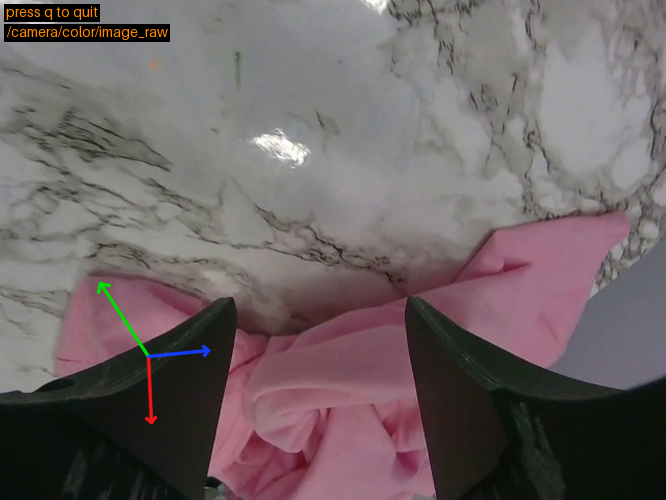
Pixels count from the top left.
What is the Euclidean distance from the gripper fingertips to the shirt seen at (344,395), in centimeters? 5.9 centimeters.
